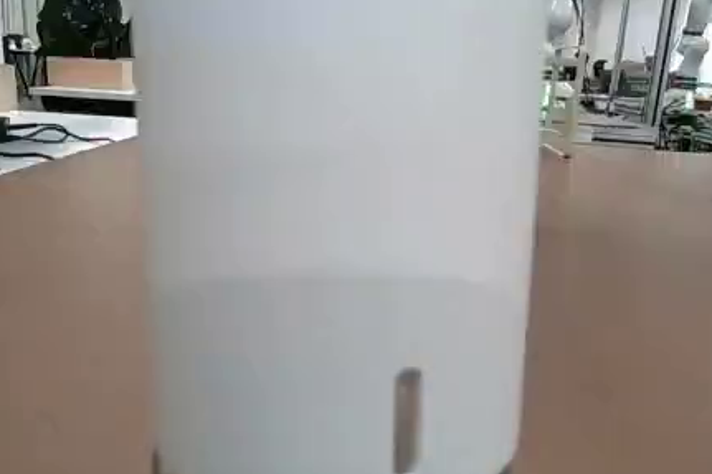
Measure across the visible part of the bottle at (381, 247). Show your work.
Real size: about 5.7 cm
Endpoints: (149, 247), (531, 247)
Apparent size = 531 - 149 = 382 px
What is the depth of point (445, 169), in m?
0.084
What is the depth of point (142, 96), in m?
0.089
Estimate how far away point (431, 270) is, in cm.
8.6
